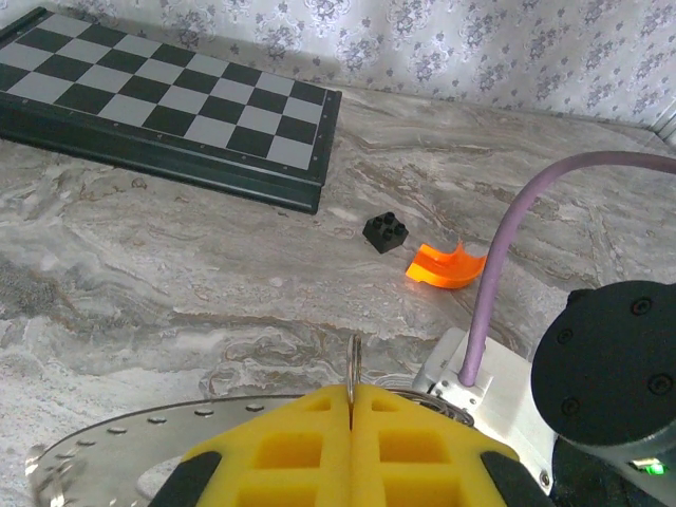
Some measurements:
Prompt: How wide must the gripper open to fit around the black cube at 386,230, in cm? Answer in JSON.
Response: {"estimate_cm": 3.8}

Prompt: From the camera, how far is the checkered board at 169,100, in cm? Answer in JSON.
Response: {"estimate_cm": 41.7}

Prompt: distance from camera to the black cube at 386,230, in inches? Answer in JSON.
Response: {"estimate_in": 15.8}

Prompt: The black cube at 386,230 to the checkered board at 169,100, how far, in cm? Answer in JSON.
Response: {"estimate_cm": 25.5}

